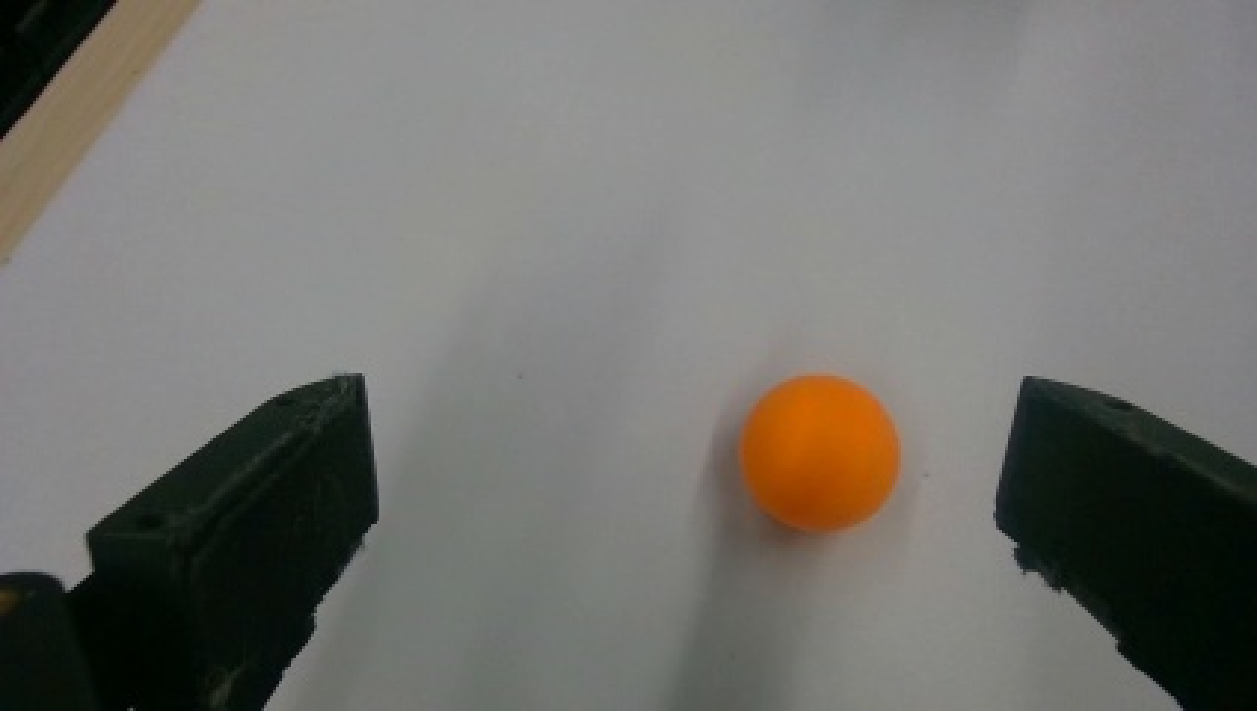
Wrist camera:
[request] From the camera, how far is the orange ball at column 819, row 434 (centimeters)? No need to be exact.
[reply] 16 centimeters from the camera.
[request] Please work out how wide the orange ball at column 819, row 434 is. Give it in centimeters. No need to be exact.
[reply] Around 4 centimeters, I'd say.
